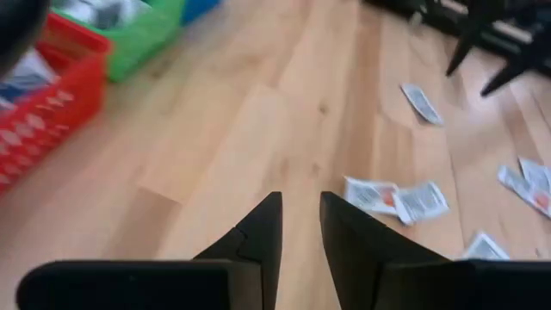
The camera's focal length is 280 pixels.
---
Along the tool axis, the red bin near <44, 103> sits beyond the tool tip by 5.4 centimetres.
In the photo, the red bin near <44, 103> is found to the left of the gripper.
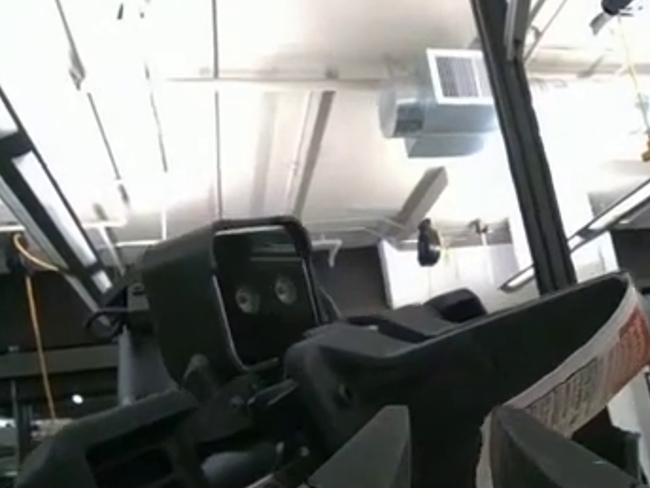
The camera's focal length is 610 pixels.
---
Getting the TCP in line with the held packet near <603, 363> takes 3.5 centimetres to the right and 0.2 centimetres up.
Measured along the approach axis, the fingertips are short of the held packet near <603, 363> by 2.8 centimetres.
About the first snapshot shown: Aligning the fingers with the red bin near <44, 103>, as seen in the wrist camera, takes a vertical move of 3.2 centimetres up.
